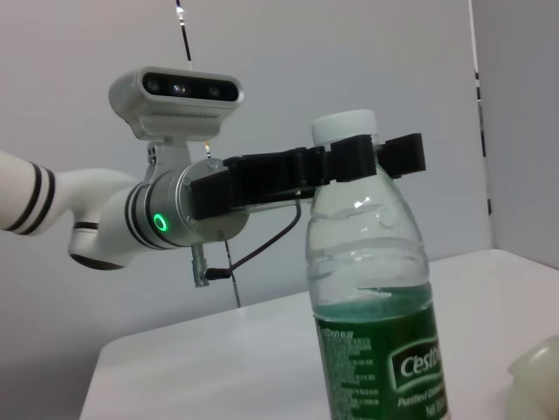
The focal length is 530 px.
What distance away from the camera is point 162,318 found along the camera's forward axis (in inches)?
29.25

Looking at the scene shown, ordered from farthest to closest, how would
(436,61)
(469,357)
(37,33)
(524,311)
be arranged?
1. (436,61)
2. (37,33)
3. (524,311)
4. (469,357)

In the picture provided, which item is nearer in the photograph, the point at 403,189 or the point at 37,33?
the point at 37,33

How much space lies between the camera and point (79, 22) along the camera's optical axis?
0.675 m

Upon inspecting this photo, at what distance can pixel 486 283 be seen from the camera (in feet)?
2.255

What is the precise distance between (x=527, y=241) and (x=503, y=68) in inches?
9.35

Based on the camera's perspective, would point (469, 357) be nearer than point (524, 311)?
Yes

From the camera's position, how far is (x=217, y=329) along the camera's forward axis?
689 mm

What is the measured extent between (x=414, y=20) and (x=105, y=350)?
0.608m

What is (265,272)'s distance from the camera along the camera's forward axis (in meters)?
0.776

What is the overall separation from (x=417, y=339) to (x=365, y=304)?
0.026m

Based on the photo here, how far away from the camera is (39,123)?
68.7cm

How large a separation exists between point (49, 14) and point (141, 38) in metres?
0.113

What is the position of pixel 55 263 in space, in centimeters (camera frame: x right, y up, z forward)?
(-30.3, -7.0, 70.3)

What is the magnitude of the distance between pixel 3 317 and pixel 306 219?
1.400 ft

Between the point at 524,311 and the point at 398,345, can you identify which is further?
the point at 524,311

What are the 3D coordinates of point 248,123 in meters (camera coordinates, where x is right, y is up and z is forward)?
(-0.051, 0.121, 0.733)

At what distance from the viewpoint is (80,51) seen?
681 millimetres

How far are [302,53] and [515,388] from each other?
0.513 m

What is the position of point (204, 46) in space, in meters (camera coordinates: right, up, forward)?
(-0.107, 0.217, 0.705)

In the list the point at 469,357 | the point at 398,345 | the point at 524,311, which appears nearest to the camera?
the point at 398,345

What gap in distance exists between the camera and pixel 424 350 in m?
0.225

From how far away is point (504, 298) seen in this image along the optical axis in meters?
0.629
